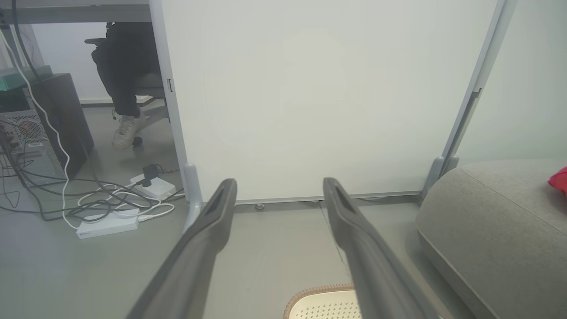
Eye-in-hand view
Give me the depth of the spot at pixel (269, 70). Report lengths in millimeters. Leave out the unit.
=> 618
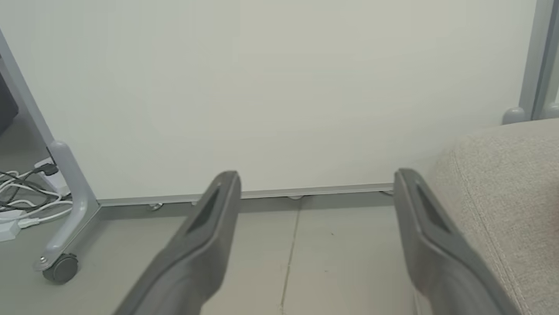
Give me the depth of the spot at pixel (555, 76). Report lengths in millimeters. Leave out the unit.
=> 658
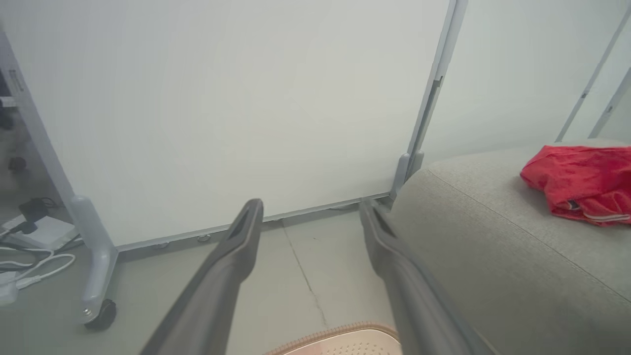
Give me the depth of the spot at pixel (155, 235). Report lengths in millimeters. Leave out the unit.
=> 646
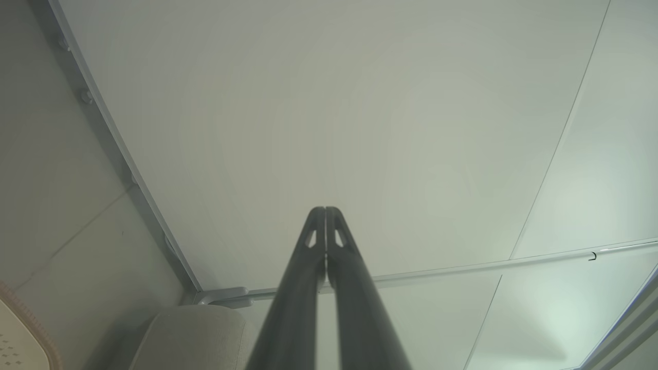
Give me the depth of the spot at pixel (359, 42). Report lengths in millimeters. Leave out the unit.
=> 535
